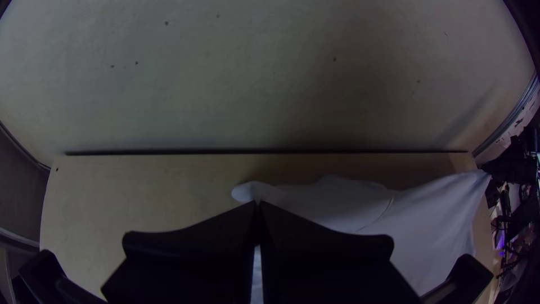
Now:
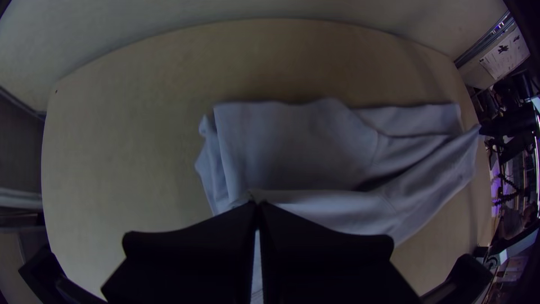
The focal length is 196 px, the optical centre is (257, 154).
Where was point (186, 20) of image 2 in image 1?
[206, 140]
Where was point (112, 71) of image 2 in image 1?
[117, 187]
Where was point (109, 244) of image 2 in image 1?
out of view
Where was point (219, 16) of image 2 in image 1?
[246, 141]
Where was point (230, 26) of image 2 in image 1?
[258, 162]
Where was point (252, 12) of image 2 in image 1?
[285, 141]
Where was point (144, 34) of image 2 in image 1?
[156, 143]
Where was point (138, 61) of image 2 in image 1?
[147, 188]
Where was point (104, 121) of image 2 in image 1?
[109, 250]
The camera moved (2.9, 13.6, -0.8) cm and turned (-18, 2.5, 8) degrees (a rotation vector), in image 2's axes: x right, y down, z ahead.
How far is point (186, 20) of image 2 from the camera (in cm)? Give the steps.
Same point in image 1: (206, 140)
Lens distortion: too large to triangulate
Depth by eye ≈ 25.4 cm
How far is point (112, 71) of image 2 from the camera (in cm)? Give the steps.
Same point in image 1: (117, 187)
Lens distortion: too large to triangulate
Depth by eye ≈ 22.2 cm
